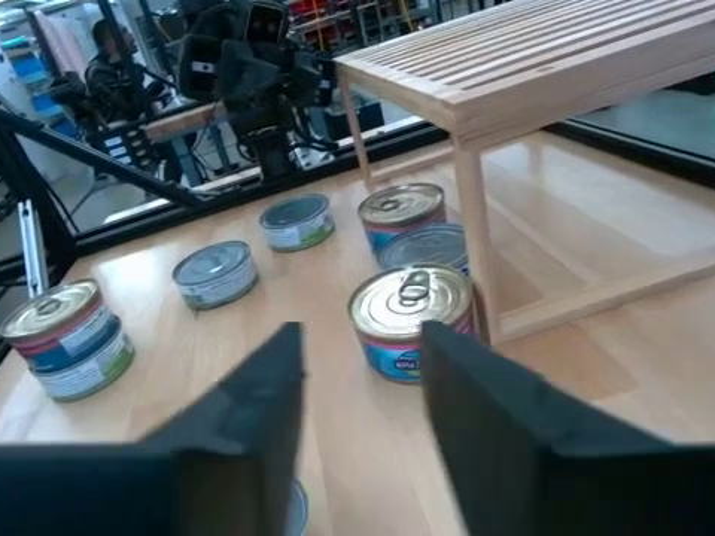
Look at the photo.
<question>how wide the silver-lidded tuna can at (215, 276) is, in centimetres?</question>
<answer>7.6 cm.</answer>
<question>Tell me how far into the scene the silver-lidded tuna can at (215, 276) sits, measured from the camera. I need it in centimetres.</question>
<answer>46.9 cm.</answer>
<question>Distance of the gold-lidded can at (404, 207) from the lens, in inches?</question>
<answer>17.7 in.</answer>
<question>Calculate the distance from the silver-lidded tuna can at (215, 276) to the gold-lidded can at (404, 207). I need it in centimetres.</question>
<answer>19.3 cm.</answer>
